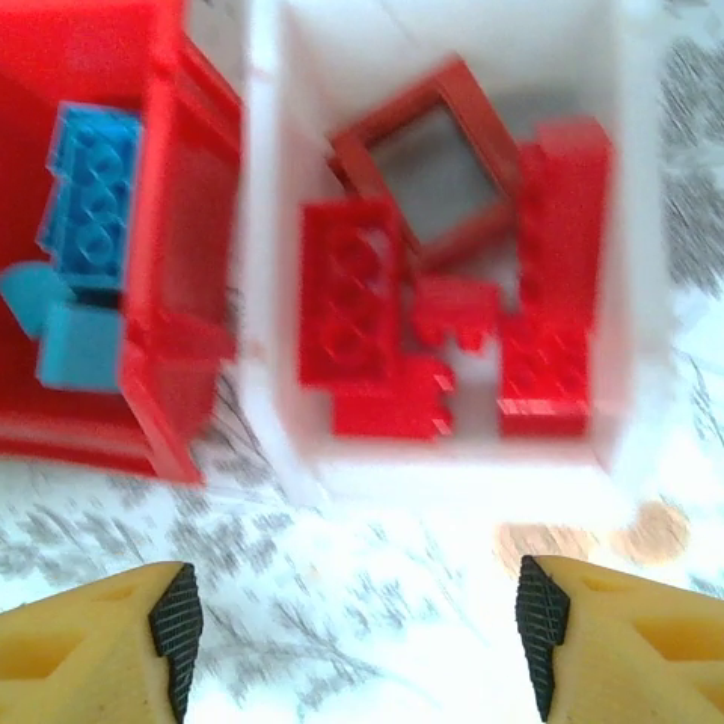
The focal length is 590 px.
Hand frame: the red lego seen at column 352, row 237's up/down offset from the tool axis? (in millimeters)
Up by 25 millimeters.

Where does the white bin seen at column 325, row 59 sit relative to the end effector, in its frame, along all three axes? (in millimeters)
Left by 9 millimeters, then up by 81 millimeters, then forward by 171 millimeters.

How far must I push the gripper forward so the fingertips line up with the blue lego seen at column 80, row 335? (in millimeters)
143 millimeters.

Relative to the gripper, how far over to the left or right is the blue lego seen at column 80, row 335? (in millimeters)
Left by 106 millimeters.

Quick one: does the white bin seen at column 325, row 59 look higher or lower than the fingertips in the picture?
Higher.

